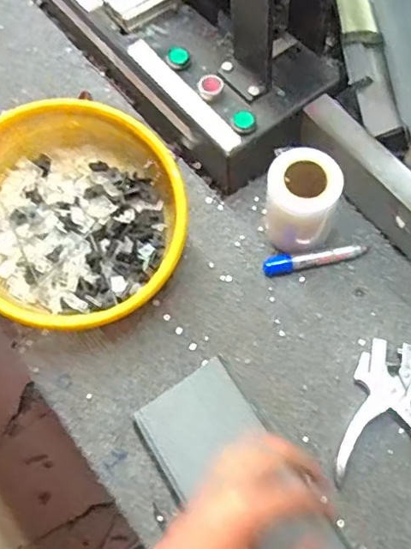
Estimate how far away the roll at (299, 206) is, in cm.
62.4
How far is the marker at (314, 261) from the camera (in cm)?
65.1
